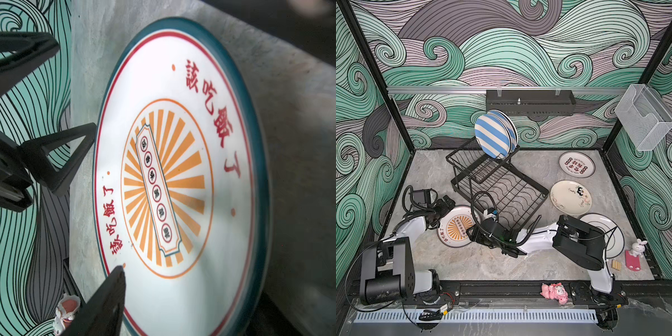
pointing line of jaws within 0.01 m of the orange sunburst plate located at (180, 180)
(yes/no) No.
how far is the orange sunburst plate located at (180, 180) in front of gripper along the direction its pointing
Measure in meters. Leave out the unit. 0.04
